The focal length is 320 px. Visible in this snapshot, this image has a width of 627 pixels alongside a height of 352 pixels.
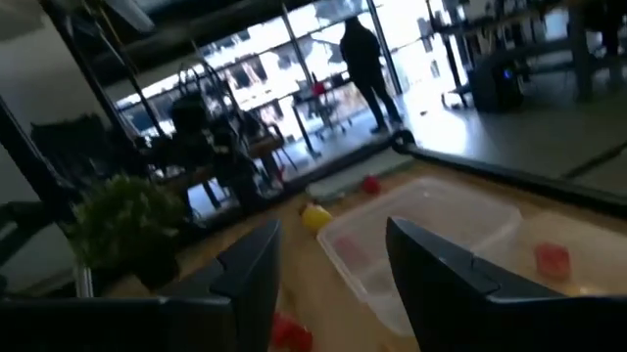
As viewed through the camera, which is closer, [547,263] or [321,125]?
[547,263]

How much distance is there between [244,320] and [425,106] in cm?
479.0

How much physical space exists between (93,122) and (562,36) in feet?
17.817

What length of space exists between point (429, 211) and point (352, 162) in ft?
1.236

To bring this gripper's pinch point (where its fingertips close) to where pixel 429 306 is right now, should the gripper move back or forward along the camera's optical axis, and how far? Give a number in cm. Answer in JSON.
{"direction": "back", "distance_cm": 3.1}

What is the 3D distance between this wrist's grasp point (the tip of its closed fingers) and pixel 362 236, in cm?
33.0

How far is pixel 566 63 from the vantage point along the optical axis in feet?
10.185

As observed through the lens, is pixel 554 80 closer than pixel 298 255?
No

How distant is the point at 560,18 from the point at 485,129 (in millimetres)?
1262

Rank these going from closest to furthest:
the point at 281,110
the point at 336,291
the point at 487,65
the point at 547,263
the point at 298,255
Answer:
the point at 547,263 < the point at 336,291 < the point at 298,255 < the point at 487,65 < the point at 281,110

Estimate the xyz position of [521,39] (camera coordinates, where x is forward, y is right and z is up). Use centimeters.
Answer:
(337.8, 224.1, 146.8)

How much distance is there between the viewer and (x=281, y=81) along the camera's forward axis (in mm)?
4690

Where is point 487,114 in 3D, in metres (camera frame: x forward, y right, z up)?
(3.553, 1.961, 0.690)

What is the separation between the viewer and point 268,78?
183.69 inches

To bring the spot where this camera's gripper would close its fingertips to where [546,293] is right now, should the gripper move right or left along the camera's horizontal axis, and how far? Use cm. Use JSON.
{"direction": "right", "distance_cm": 3.2}

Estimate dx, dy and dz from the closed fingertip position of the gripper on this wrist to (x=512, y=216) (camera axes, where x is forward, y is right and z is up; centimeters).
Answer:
(17.5, 17.0, -1.8)

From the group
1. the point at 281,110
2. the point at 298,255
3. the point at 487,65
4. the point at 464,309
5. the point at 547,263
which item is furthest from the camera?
the point at 281,110

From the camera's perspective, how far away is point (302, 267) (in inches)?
18.65

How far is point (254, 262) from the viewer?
7.0cm

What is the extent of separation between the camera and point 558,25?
310.1 cm

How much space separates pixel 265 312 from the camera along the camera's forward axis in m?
0.080

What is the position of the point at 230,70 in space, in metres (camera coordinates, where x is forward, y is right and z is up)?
(4.594, -1.186, 1.526)

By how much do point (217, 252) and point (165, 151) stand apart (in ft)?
0.759

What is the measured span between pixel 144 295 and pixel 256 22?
15.767 feet

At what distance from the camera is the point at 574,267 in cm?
29.4

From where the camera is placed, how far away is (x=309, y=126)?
4600 millimetres

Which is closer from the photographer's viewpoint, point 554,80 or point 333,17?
point 554,80
